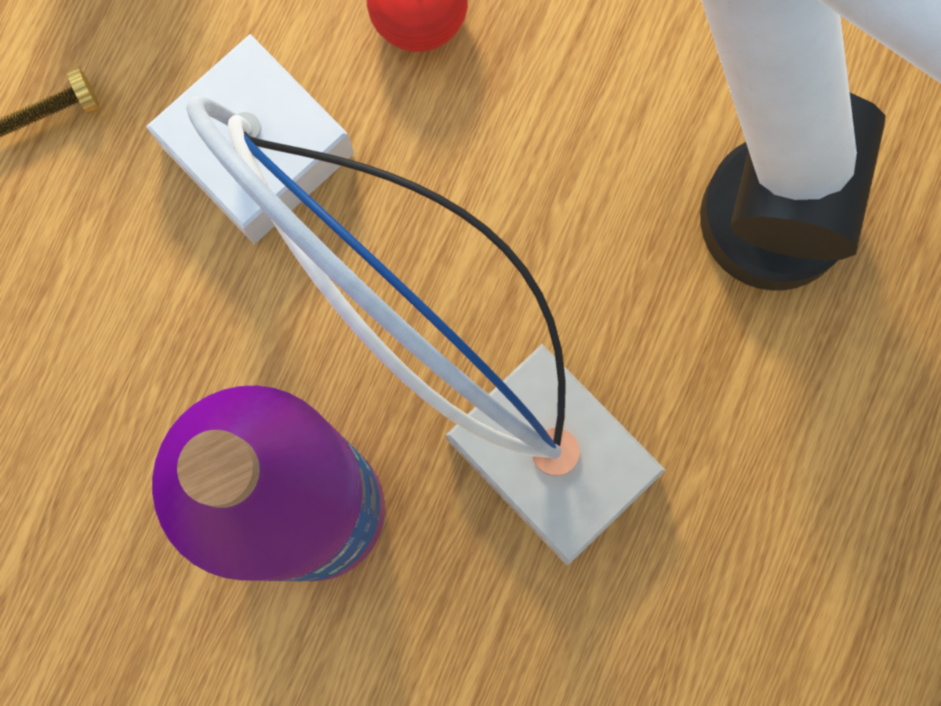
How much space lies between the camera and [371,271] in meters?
0.88

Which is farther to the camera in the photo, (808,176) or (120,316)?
(120,316)

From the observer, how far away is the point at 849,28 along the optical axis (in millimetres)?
903

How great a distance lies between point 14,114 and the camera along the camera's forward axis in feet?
2.90

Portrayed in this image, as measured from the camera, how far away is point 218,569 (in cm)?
61.5

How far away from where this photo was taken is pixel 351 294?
2.013ft

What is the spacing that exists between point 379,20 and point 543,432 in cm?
29.0

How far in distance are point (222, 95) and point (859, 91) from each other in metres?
0.41

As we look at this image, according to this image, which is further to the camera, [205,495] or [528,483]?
[528,483]

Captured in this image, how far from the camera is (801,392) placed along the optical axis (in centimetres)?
86.4

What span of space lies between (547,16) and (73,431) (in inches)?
15.86

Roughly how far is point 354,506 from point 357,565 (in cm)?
18.2

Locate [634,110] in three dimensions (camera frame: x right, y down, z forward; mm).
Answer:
(106, -156, 896)

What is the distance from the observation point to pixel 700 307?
34.41 inches

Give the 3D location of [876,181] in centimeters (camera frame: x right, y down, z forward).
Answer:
(25.8, -10.9, 88.6)

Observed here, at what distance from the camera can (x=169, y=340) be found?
87.6cm

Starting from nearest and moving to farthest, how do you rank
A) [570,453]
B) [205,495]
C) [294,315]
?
[205,495] < [570,453] < [294,315]
